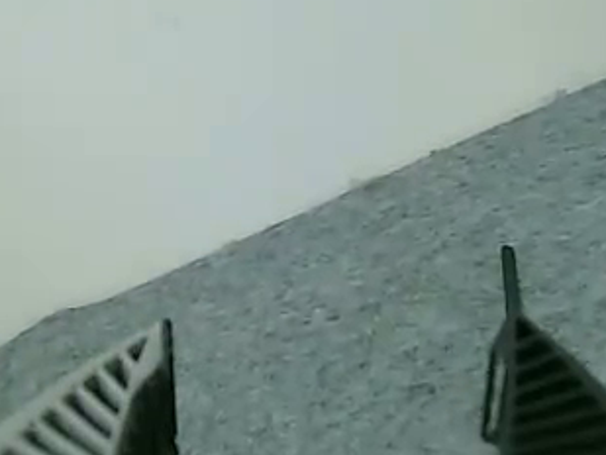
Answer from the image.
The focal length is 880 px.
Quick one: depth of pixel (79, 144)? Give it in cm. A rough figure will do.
approximately 46 centimeters
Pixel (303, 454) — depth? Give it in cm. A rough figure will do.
approximately 34 centimeters
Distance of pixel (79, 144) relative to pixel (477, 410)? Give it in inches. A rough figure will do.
approximately 10 inches
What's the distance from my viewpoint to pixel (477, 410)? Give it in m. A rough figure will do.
approximately 0.32 meters
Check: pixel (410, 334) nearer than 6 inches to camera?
no
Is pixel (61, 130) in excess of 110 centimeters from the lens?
no
